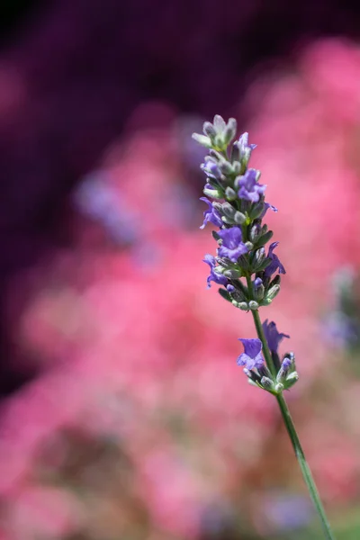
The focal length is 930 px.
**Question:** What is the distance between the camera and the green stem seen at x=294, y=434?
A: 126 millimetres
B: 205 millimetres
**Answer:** B

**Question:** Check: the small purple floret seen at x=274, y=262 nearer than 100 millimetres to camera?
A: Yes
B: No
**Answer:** B

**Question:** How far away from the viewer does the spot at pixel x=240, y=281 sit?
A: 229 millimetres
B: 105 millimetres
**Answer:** A

